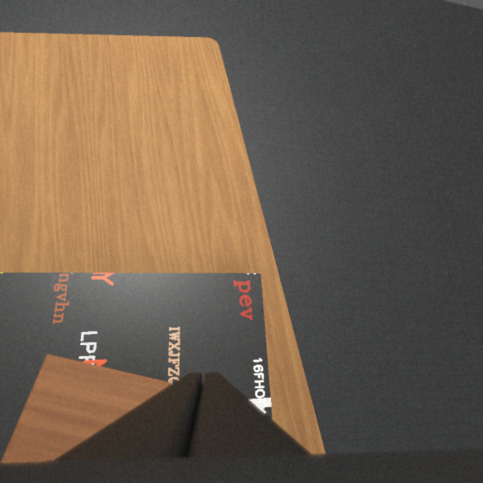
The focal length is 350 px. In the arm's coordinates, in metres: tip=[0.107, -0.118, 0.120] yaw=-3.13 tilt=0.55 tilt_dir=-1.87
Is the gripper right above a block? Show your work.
Block: at (73, 407)
Going straight down, the gripper lands at: (184, 383)
Gap right in the image ≈ -0.052 m
Gap up in the image ≈ -0.008 m
Image right, in the arm's axes = (cos(yaw), sin(yaw)) = (cos(-3.13), sin(-3.13)) = (-1.000, -0.012)
Image up, in the arm's axes = (-sin(yaw), cos(yaw)) = (0.012, -1.000)
Move = gap right × image right + gap up × image up = -0.052 × (-1.000, -0.012) + (-0.008) × (0.012, -1.000) = (0.052, 0.009) m
New position = tip + move = (0.107, -0.118) + (0.052, 0.009) = (0.159, -0.109) m
Distance to move = √(0.052² + 0.009²) = 0.053 m
Lined up (within 0.02 m)? 0.053 ≥ 0.02, so no
